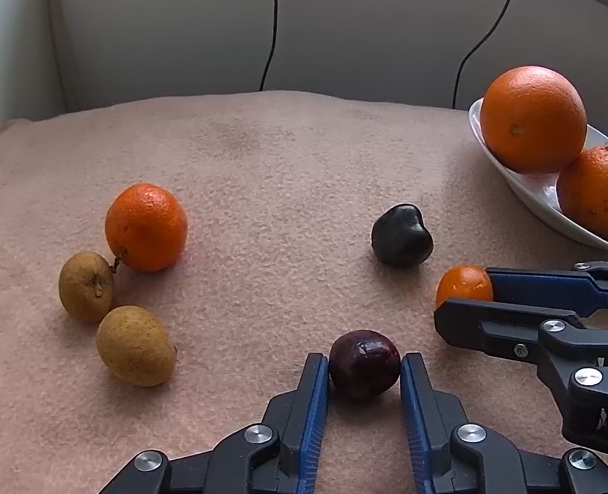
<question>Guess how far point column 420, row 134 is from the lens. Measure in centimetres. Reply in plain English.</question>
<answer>That's 24.3 cm.</answer>
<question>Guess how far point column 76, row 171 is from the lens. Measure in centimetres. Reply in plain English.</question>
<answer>That's 19.8 cm.</answer>
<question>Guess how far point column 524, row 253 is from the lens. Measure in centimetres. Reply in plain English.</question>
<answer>That's 17.0 cm.</answer>
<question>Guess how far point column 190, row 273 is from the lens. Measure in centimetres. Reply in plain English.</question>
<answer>That's 15.2 cm.</answer>
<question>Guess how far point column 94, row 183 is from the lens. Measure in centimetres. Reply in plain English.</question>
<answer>That's 19.0 cm.</answer>
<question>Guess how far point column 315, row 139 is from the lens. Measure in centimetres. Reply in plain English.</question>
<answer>That's 22.5 cm.</answer>
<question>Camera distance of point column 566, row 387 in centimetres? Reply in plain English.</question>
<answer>6.6 cm.</answer>
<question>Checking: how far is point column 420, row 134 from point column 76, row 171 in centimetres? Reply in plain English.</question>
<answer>Around 23.4 cm, point to point.</answer>
